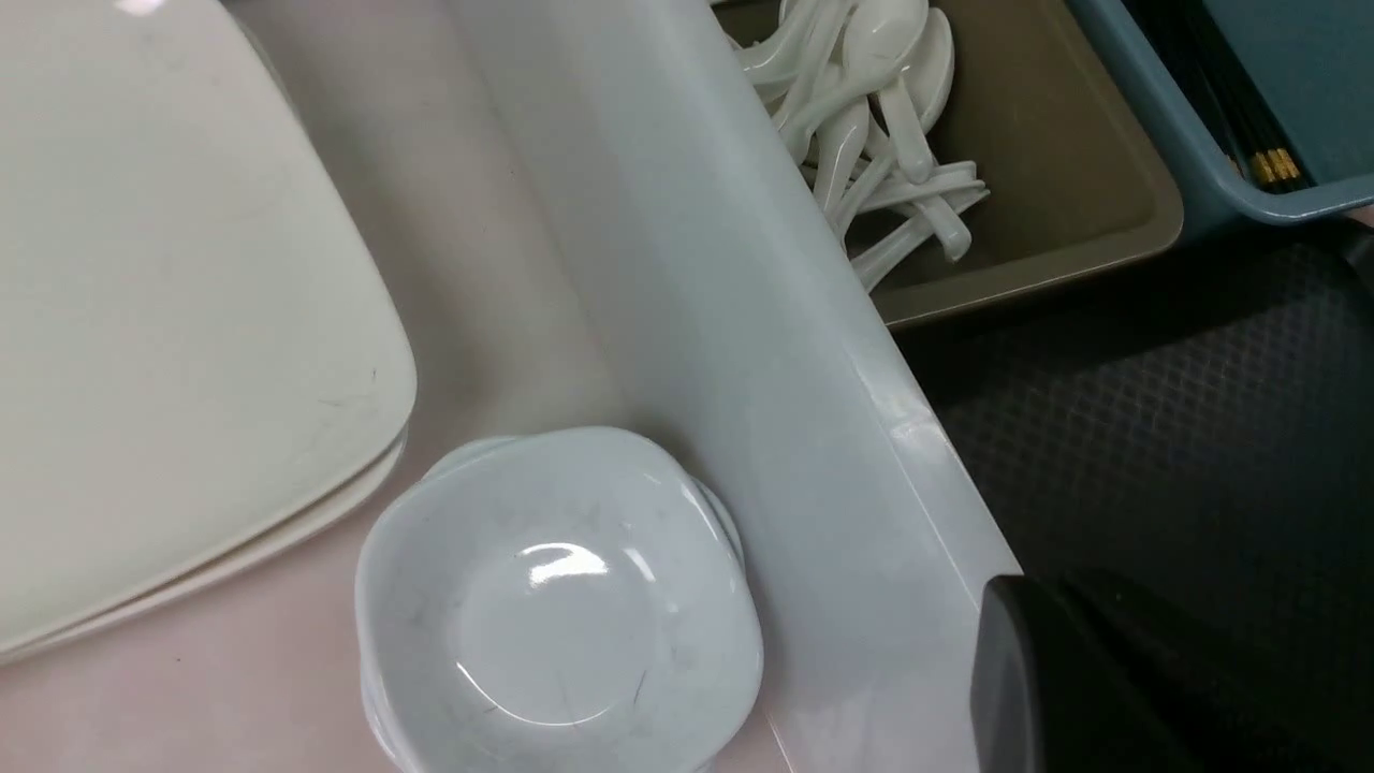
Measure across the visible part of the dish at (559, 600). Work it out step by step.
Actual size ≈ 13.1 cm
Edge pixels: (355, 600), (751, 600)
Size in the image = 751 − 355 = 396 px
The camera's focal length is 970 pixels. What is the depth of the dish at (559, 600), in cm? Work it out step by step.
Depth = focal length × actual size / size in the image = 970 × 13.1 / 396 = 32.1 cm
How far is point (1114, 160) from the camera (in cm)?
43.9
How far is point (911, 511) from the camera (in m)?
0.269
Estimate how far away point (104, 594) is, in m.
0.316
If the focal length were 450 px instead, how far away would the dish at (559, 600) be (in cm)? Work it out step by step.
Depth = focal length × actual size / size in the image = 450 × 13.1 / 396 = 14.9 cm
